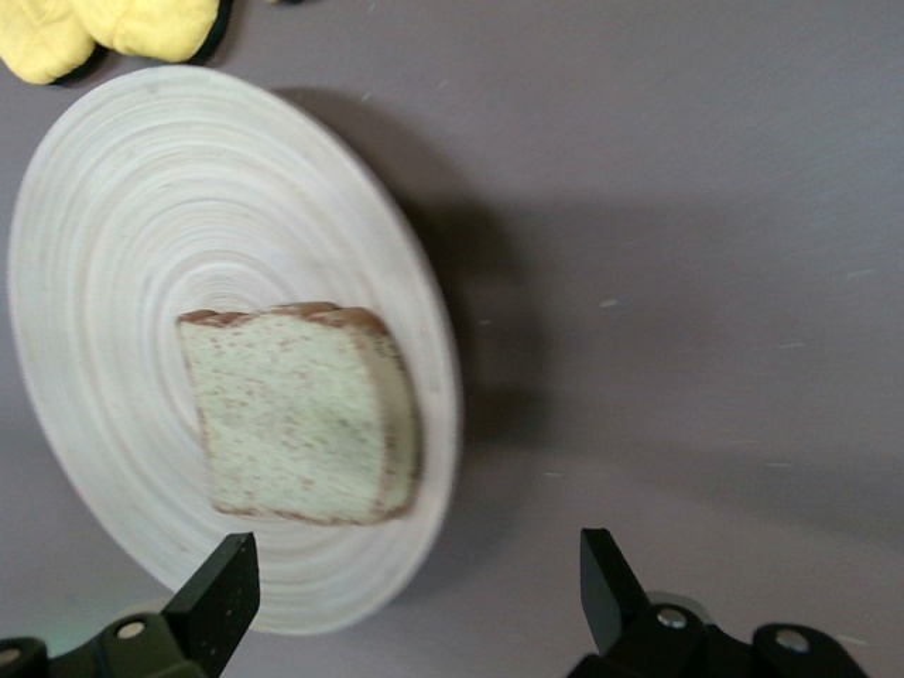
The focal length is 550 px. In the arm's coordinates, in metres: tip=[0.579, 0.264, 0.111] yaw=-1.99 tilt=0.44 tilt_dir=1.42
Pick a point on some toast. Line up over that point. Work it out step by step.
Toast: at (297, 417)
Spot straight below the gripper: (525, 416)
Offset right in the image ≈ -0.104 m
Offset up in the image ≈ -0.002 m
Image right, in the arm's axes = (cos(yaw), sin(yaw)) = (cos(-1.99), sin(-1.99)) = (-0.407, -0.913)
Image up, in the arm's axes = (-sin(yaw), cos(yaw)) = (0.913, -0.407)
Move = offset right · image right + offset up · image up = -0.104 · (-0.407, -0.913) + (-0.002) · (0.913, -0.407) = (0.041, 0.096) m
Goal = tip + move = (0.579, 0.264) + (0.041, 0.096) = (0.620, 0.360) m
Length of the move = √(0.041² + 0.096²) = 0.104 m
Lined up already (within 0.02 m)? 0.104 ≥ 0.02, so no
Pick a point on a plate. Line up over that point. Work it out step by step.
Plate: at (127, 283)
Spot straight below the gripper: (525, 416)
Offset right in the image ≈ -0.234 m
Offset up in the image ≈ 0.058 m
Image right, in the arm's axes = (cos(yaw), sin(yaw)) = (cos(-1.99), sin(-1.99)) = (-0.407, -0.913)
Image up, in the arm's axes = (-sin(yaw), cos(yaw)) = (0.913, -0.407)
Move = offset right · image right + offset up · image up = -0.234 · (-0.407, -0.913) + 0.058 · (0.913, -0.407) = (0.148, 0.190) m
Goal = tip + move = (0.579, 0.264) + (0.148, 0.190) = (0.727, 0.454) m
Length of the move = √(0.148² + 0.190²) = 0.241 m
Lined up already (within 0.02 m)? 0.241 ≥ 0.02, so no
